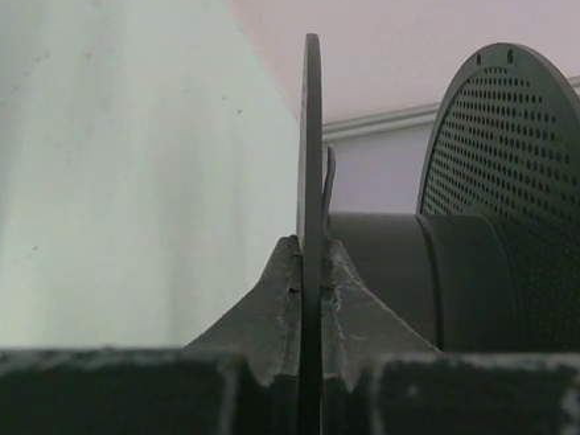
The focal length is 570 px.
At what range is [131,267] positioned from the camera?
42.9cm

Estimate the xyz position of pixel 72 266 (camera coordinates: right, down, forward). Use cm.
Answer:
(-13.6, 3.0, 36.5)

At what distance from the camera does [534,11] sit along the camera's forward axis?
766 millimetres

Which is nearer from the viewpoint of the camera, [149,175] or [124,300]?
[124,300]

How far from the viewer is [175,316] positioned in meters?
0.479

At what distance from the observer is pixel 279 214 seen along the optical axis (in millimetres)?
794

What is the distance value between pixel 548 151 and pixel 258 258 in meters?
0.564

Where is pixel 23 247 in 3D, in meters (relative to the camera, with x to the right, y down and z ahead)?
(-0.149, 0.017, 0.328)

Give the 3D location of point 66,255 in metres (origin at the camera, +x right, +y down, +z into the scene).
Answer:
(-0.138, 0.023, 0.363)

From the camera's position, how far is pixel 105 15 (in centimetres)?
44.1

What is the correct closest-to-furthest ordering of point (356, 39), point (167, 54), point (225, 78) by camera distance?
point (167, 54) < point (225, 78) < point (356, 39)

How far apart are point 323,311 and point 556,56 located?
911 millimetres

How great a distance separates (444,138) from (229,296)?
0.406 metres

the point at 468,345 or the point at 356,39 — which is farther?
the point at 356,39

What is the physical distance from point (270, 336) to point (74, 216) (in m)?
0.320

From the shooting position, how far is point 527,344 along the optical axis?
151 millimetres

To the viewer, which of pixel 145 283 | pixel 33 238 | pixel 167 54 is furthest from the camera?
pixel 167 54

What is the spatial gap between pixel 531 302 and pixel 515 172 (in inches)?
1.45

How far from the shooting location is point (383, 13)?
76.4cm

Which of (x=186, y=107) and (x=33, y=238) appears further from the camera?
(x=186, y=107)

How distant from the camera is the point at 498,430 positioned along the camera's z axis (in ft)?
0.103

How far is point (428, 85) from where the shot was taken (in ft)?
3.031
